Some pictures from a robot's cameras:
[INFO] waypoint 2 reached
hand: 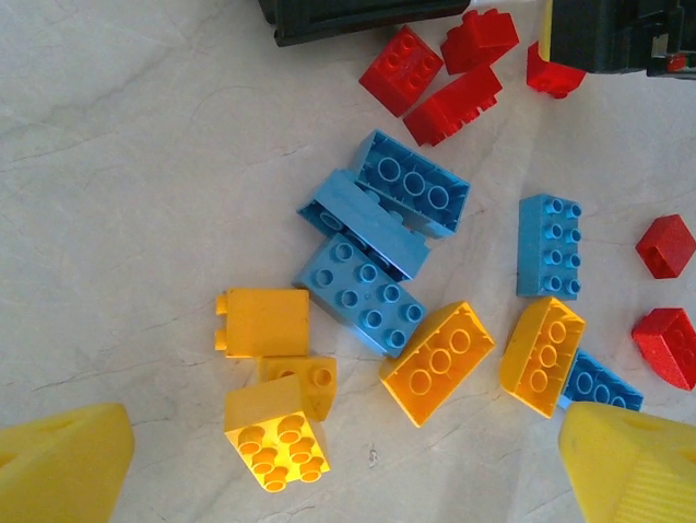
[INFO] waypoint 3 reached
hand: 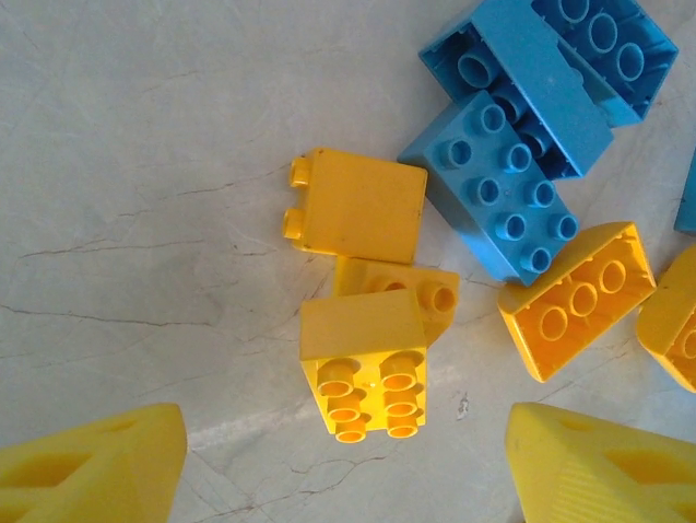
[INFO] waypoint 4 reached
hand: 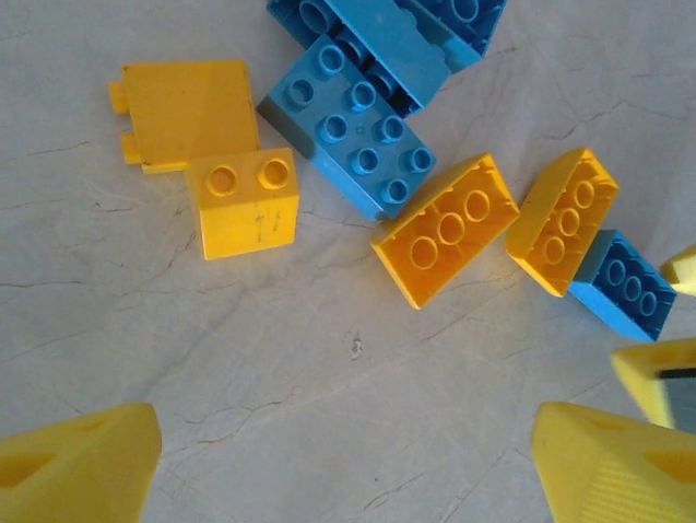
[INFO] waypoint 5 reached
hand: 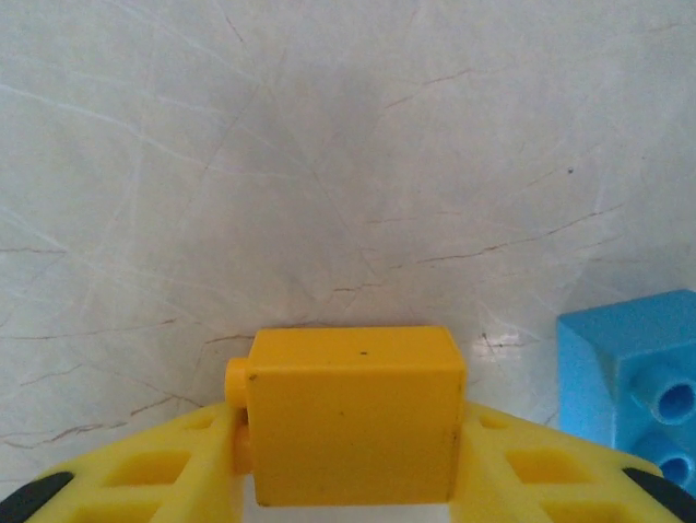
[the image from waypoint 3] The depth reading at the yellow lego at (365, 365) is 109 millimetres.
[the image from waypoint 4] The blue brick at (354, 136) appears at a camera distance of 154 millimetres.
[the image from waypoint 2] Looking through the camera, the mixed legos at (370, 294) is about 216 millimetres away.
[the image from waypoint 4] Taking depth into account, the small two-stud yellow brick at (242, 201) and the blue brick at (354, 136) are 50 millimetres apart.
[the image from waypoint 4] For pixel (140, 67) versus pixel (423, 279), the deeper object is pixel (423, 279).
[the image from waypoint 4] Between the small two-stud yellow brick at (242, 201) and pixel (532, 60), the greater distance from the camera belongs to pixel (532, 60).
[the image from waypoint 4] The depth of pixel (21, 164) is 130 millimetres.
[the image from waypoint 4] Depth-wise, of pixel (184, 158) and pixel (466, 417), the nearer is pixel (184, 158).
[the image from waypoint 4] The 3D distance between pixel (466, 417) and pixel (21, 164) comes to 206 millimetres.
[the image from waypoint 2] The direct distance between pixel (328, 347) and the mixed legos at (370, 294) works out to 37 millimetres.
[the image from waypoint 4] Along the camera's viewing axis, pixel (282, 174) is 133 millimetres out.
